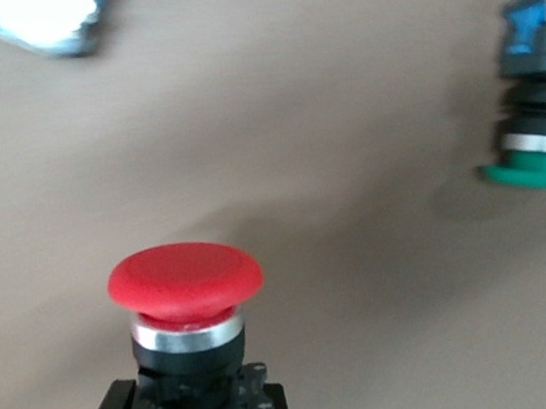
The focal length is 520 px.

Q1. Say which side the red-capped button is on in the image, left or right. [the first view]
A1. Left.

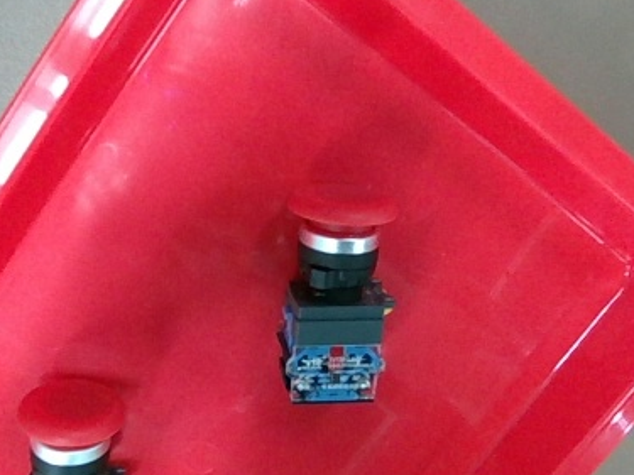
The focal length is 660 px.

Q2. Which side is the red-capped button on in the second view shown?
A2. Left.

